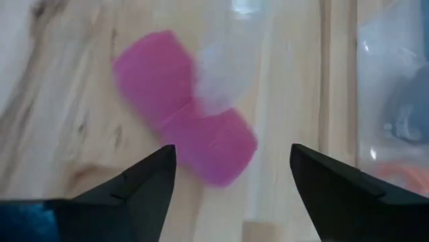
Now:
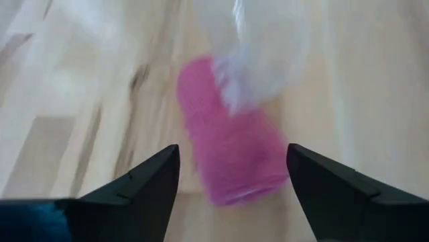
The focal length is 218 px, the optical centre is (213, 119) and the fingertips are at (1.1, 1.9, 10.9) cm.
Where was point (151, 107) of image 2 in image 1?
[66, 52]
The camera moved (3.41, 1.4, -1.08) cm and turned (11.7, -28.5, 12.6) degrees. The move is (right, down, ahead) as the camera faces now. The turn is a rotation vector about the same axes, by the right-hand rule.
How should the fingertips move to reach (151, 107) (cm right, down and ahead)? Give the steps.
In image 1: (66, 52)
Lens distortion: small
With the camera's turn undone = (66, 52) rotated by (-11.7, 28.5, -12.6) degrees = (189, 122)
Disparity in x = 189 - 151 = 38 px
Pixels from centre = 189 - 213 = -24 px
Depth = (focal length * move right - pixels from centre * move ahead) / disparity = (218 * 3.41 - (-24) * (-1.08)) / 38 = (743.38 - 25.92) / 38 = 717.46 / 38 = 18.9 cm
Right of the camera = (x - centre x) * depth / focal length = (151 - 213) * 18.9 / 218 = -5.4 cm
Down from the camera = (y - centre y) * depth / focal length = (107 - 119) * 18.9 / 218 = -1.0 cm
Offset = (right, down, depth) - fingertips = (-5.4, -1.0, 18.9) - (1.1, 1.9, 10.9) = (-6.5, -2.9, 8.0) cm
Would closing now pinch that exact spot? no
